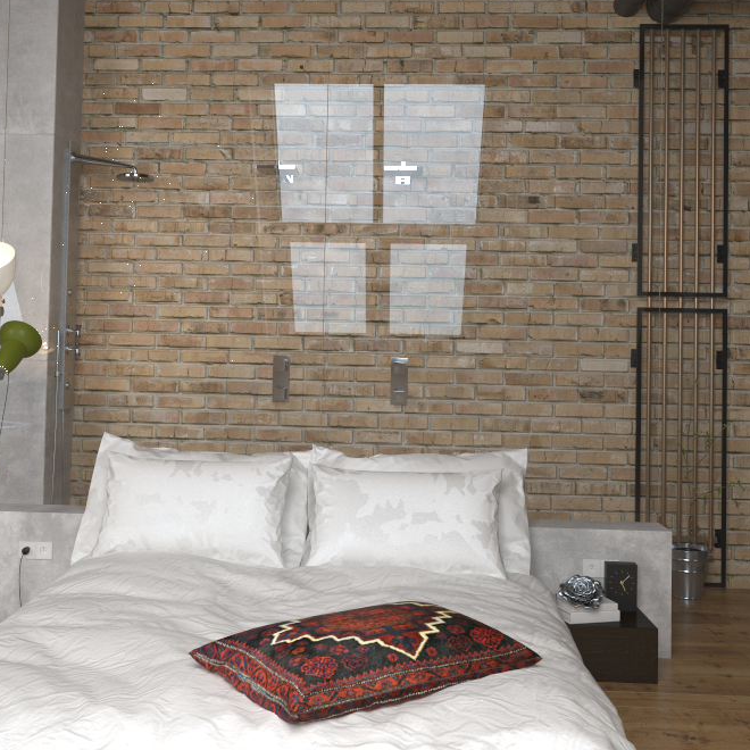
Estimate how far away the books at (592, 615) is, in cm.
379.9
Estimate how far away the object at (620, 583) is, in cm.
392.0
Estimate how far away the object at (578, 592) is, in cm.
374.1
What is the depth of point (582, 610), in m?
3.785
